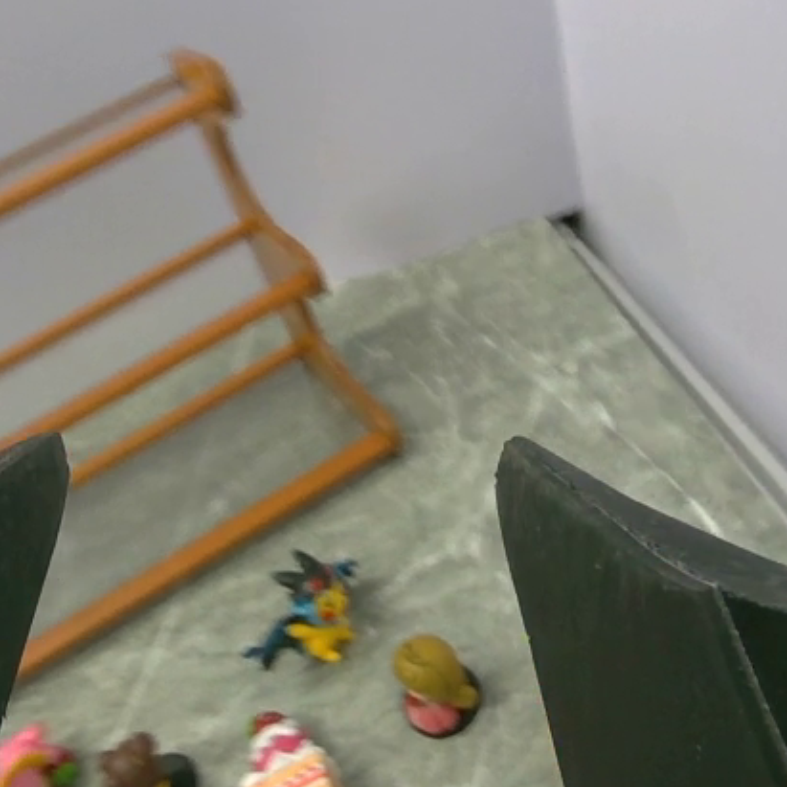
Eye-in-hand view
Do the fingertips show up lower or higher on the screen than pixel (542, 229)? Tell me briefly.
The fingertips are lower in the photo.
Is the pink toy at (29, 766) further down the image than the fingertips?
Yes.
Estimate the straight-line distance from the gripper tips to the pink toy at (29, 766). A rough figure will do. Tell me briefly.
My estimate: 16 inches.
